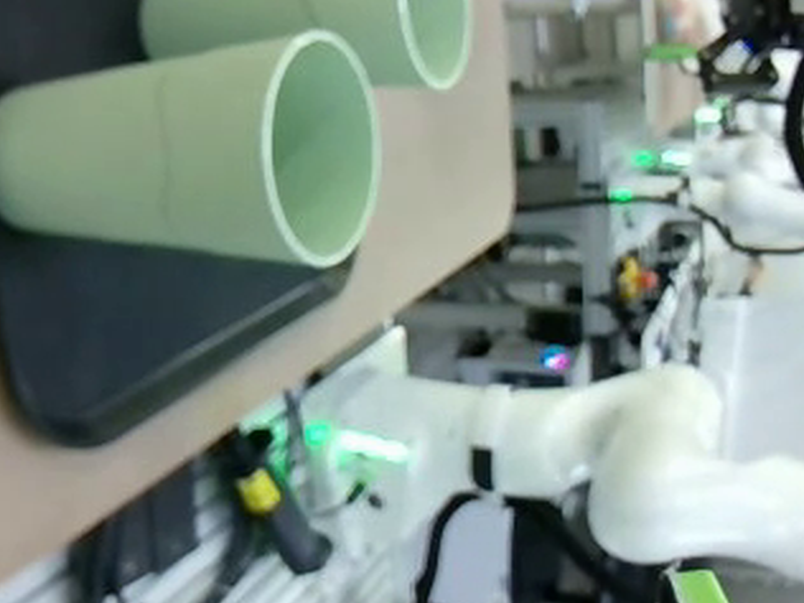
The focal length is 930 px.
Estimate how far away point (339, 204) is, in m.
0.371
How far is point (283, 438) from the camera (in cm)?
89.5
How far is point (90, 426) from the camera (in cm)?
44.6
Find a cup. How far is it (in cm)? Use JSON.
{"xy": [240, 148], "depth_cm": 30.6}
